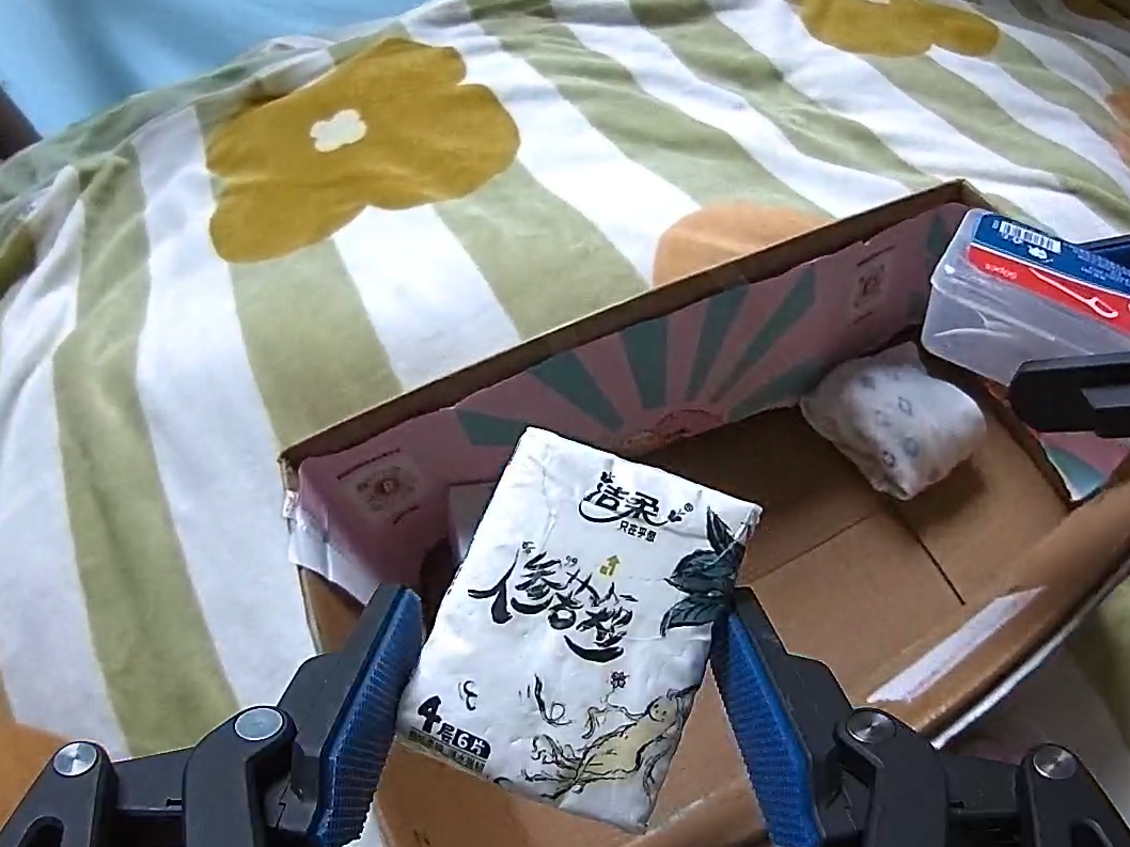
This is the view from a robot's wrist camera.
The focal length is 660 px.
The white tissue pack located at x=578, y=625 stays where it is. Does the open cardboard box located at x=791, y=315 need to be moved left or right to reach it?
1) left 2) right
Answer:
1) left
Against the open cardboard box located at x=791, y=315 as a reference, what is the depth of the white tissue pack located at x=578, y=625 relative to the camera? Choose farther or closer.
1) farther 2) closer
Answer:
2) closer
To get the small white patterned pack located at x=898, y=422 over to the white tissue pack located at x=578, y=625, would it have to move closer to the camera or farther from the camera?
1) closer 2) farther
Answer:
1) closer
Quick one: the white tissue pack located at x=578, y=625 narrower than 110 mm?
1) No 2) Yes
Answer:
2) Yes
Toward the white tissue pack located at x=578, y=625: must the small white patterned pack located at x=898, y=422 shift left or right in the frame?
1) left 2) right
Answer:
1) left
Relative to where the open cardboard box located at x=791, y=315 is in the frame, is the white tissue pack located at x=578, y=625 up or down?
1) down 2) up
Answer:
1) down
